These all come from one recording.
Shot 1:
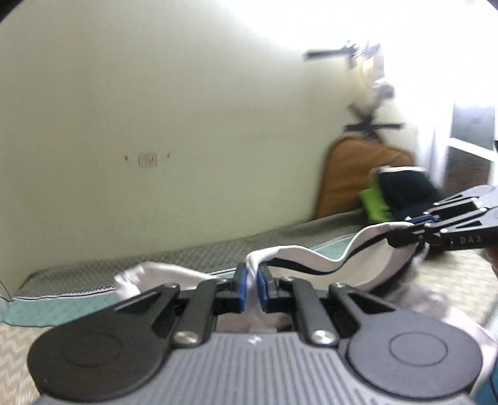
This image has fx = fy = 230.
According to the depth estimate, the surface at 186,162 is 0.420m from the camera.
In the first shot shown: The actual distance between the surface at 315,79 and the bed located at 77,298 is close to 0.649m.
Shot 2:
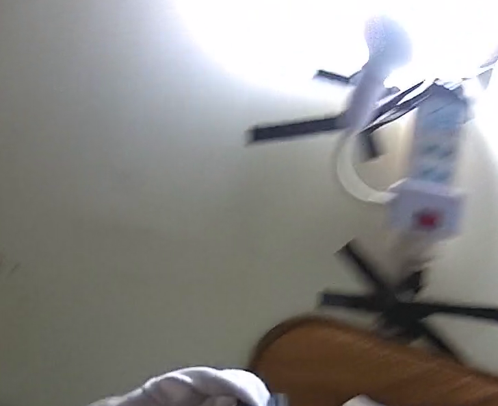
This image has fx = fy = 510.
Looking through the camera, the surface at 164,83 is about 0.648m away.
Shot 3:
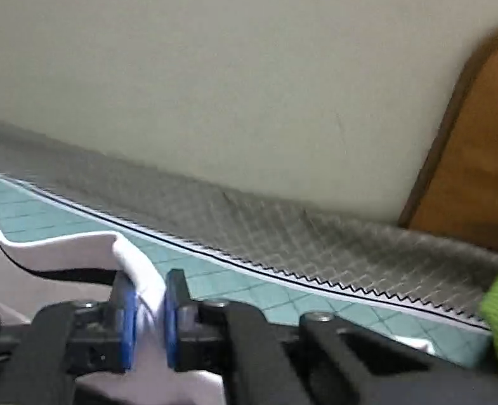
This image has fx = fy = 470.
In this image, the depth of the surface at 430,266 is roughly 0.341m.
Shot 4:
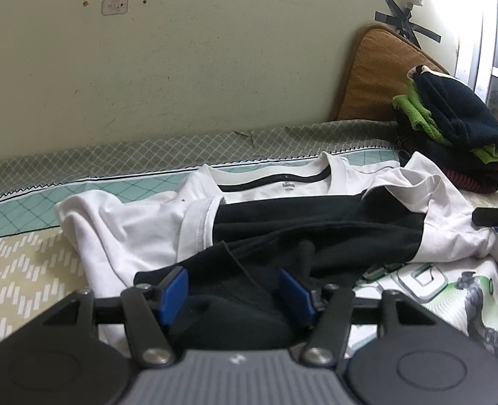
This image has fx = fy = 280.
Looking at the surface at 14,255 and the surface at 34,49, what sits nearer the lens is the surface at 14,255.
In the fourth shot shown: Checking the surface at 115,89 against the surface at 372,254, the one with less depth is the surface at 372,254.
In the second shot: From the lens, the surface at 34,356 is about 0.626m away.
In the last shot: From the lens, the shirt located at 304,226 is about 0.176m away.
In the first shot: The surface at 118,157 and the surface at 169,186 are 0.119m apart.
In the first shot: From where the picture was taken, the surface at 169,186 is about 0.428m away.
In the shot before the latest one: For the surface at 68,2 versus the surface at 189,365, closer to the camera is the surface at 189,365.
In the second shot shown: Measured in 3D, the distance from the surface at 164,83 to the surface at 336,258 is 0.313m.
